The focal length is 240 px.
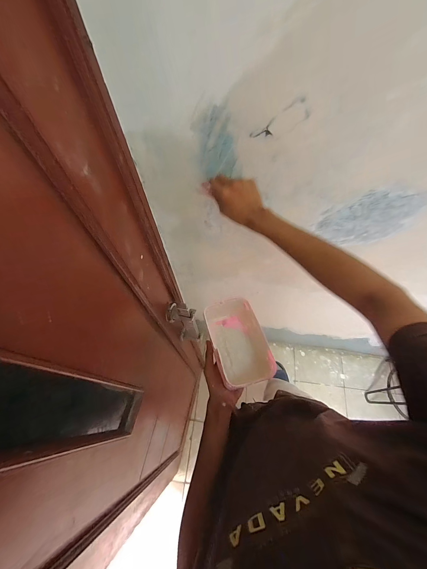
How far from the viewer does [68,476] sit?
1.105ft

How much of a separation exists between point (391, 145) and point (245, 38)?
326 millimetres

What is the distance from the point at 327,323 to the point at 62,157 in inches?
55.18

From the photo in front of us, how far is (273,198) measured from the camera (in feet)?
1.945

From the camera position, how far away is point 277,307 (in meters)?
1.443

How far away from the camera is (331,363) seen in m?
1.573

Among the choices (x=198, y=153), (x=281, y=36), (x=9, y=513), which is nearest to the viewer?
(x=9, y=513)

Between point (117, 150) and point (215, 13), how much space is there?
24.7cm

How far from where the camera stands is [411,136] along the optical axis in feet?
1.449

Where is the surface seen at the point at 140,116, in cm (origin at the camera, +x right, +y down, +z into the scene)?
(-13.8, -31.6, 45.5)

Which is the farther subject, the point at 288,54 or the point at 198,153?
the point at 198,153

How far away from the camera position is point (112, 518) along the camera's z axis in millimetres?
498

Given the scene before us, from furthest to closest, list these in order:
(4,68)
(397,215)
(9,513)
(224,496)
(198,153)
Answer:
(397,215) > (198,153) > (224,496) > (9,513) > (4,68)

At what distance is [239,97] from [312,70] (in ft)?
0.376

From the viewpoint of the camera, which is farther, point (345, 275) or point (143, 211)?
point (345, 275)

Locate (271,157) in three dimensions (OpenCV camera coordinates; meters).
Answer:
(0.118, -0.260, 0.496)

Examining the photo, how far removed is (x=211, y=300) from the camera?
3.386 feet

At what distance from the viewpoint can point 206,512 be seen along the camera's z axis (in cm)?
42.1

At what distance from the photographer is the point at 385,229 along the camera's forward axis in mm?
618

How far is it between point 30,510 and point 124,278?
0.994ft

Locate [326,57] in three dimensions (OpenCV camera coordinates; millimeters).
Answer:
(167, -335, 358)

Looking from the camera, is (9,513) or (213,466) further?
(213,466)

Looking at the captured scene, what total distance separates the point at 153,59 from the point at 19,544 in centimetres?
65.7
